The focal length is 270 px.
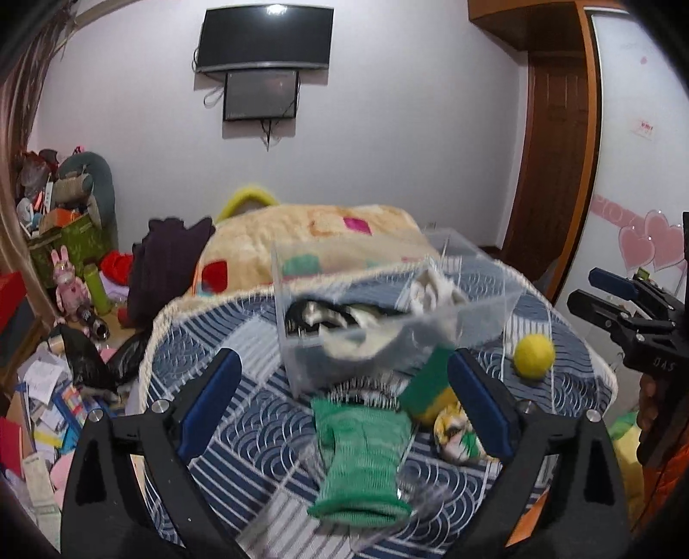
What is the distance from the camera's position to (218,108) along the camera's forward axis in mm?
1113

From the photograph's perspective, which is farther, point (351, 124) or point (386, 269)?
point (351, 124)

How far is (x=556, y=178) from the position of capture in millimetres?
1466

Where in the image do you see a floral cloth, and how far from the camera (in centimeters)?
(457,435), 16.4 centimeters

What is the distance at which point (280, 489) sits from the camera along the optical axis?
0.149 metres

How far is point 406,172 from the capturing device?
65.28 inches

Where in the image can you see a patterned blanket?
[309, 240]

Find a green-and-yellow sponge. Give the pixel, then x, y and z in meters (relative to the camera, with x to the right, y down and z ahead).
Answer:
[426, 388], at (0.064, 0.086, 0.188)

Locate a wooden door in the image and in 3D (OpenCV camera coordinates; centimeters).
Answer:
(547,149), at (163.0, -103.5, 147.4)

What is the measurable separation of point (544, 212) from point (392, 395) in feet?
7.277

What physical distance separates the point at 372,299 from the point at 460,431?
207mm

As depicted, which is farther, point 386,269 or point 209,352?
point 386,269

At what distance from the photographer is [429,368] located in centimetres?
19.7

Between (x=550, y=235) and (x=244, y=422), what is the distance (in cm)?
228.6

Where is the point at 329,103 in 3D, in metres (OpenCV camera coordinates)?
(-0.094, -1.009, 1.291)

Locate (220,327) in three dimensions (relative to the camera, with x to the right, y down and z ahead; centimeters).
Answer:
(-15.2, 6.0, 29.5)

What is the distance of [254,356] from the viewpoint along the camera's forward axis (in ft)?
0.857

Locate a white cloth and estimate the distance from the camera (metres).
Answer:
(430, 293), 0.269 metres

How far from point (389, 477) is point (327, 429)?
0.054 metres

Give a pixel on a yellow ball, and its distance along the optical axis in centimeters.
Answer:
(534, 350), 21.3 centimeters

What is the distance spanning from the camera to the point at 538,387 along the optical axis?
0.213 m

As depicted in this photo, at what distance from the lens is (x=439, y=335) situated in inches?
9.18

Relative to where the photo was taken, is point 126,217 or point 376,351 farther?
point 126,217
